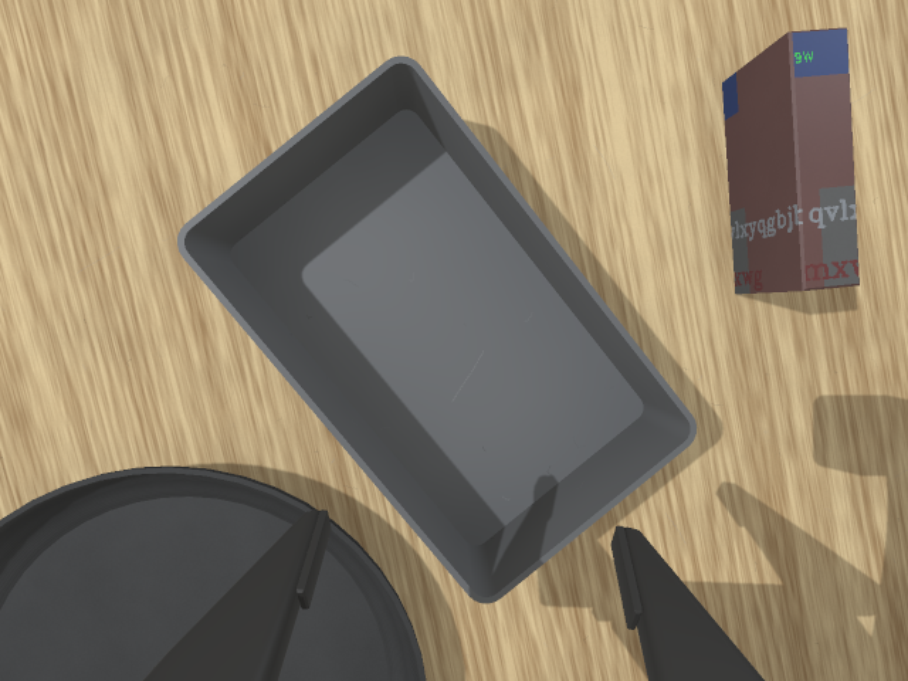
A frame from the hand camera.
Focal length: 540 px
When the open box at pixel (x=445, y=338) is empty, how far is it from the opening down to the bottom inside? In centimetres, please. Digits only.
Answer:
4
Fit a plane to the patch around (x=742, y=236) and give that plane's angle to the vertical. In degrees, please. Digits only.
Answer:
0
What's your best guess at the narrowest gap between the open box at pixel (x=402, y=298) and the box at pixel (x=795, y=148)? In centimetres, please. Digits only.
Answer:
5
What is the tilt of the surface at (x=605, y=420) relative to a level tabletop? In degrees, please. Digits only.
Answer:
0
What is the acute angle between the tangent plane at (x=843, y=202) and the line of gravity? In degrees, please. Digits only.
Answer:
90
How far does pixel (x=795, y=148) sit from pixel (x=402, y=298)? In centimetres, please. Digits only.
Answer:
14
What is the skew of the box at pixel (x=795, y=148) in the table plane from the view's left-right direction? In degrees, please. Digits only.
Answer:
85
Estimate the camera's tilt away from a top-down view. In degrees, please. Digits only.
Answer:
4
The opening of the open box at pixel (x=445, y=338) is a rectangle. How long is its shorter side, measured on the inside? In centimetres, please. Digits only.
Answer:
9
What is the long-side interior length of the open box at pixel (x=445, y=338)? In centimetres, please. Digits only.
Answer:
15
